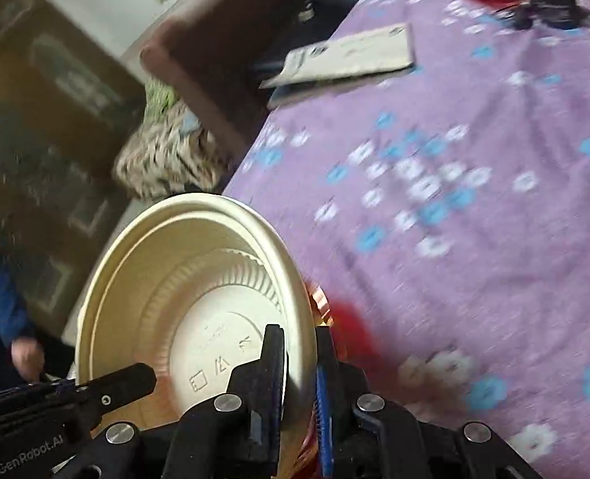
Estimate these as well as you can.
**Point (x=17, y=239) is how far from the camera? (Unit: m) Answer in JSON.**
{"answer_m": 2.126}

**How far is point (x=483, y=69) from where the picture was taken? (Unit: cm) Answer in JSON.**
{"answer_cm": 28.9}

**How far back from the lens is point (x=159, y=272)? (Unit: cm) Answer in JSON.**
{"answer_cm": 17.2}

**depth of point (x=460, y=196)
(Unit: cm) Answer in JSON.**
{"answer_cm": 23.6}

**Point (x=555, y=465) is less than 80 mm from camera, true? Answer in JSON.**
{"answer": false}

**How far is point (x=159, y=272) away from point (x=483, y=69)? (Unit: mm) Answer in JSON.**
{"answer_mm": 346}

